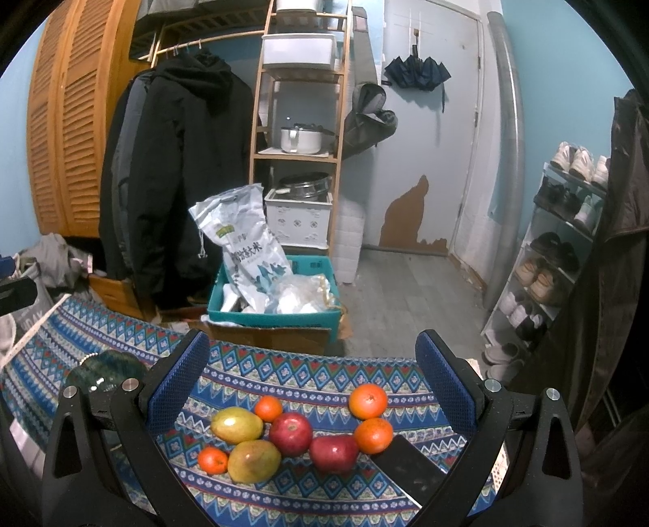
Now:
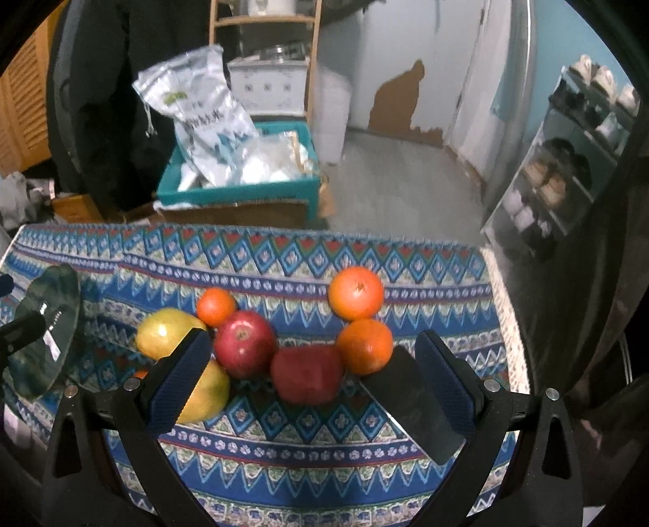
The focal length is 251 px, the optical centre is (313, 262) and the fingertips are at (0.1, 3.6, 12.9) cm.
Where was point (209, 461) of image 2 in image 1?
[257, 511]
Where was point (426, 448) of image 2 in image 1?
[419, 501]
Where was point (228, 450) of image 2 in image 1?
[273, 503]
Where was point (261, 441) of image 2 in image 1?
[298, 497]
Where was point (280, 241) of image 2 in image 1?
[313, 364]
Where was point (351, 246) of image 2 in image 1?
[364, 368]
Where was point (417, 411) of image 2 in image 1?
[412, 477]
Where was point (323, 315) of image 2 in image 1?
[344, 416]
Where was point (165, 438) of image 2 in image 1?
[222, 494]
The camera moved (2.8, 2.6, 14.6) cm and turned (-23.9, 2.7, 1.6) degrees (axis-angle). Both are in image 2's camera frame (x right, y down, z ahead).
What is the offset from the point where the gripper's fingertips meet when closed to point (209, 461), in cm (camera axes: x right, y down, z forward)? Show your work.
In image 1: (257, 511)
Lens distortion: too large to triangulate
Estimated depth ~ 18.5 cm
Right of the camera ~ -11.1 cm
Down from the camera ~ 21.2 cm
Offset = (right, down, depth) - fingertips = (-11.1, 21.2, 18.5) - (0.1, 3.6, 12.9) = (-11.2, 17.6, 5.6) cm
Would the fingertips close on that exact spot? no
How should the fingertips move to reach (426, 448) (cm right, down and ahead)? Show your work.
In image 1: (419, 501)
Lens distortion: too large to triangulate
Estimated depth ~ 20.3 cm
Right of the camera ~ 12.8 cm
Down from the camera ~ 21.1 cm
Offset = (right, down, depth) - fingertips = (12.8, 21.1, 20.3) - (0.1, 3.6, 12.9) = (12.7, 17.5, 7.4) cm
Would the fingertips close on that exact spot? no
